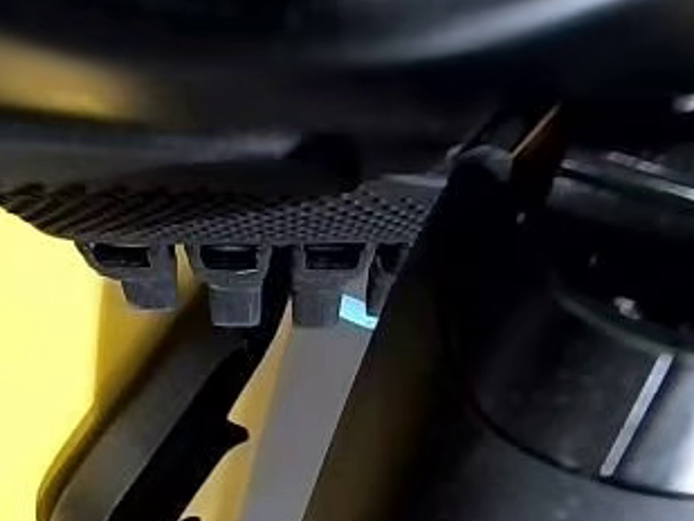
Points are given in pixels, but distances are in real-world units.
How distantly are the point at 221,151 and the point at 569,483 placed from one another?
0.044m

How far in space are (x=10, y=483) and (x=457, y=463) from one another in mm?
331

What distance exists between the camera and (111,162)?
6.9 cm

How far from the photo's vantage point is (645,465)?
2.21 inches

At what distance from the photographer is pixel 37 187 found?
80 millimetres

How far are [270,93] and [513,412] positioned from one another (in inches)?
1.31

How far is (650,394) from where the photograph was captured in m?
0.055

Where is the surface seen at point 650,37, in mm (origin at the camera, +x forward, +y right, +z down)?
(53, 21, -15)

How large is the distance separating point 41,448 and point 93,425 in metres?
0.039

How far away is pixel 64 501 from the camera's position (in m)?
0.350

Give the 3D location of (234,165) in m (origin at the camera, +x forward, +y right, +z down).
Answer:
(0.070, -0.011, -0.009)

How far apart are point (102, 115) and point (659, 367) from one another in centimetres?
5.1

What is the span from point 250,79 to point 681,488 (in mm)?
48

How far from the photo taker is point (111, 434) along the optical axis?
1.212 feet

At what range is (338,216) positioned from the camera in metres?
0.093

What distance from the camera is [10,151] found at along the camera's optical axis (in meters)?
0.066

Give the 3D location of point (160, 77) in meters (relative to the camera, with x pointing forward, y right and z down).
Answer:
(0.056, -0.015, -0.014)

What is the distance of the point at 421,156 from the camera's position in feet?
0.224
